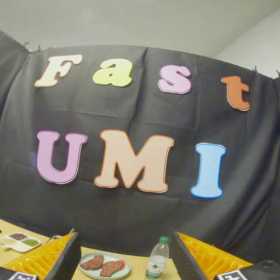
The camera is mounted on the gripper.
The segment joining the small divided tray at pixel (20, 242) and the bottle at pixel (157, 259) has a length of 59.6 centimeters.
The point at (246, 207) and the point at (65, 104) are 119.7 centimeters apart.
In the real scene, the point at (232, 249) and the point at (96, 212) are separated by 78.2 centimeters, point to point.
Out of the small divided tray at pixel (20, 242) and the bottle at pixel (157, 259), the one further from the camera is the small divided tray.
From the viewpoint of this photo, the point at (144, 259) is 62.2 centimeters away.
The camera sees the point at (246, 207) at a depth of 74.2 centimeters.
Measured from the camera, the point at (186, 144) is 90.3 centimeters away.
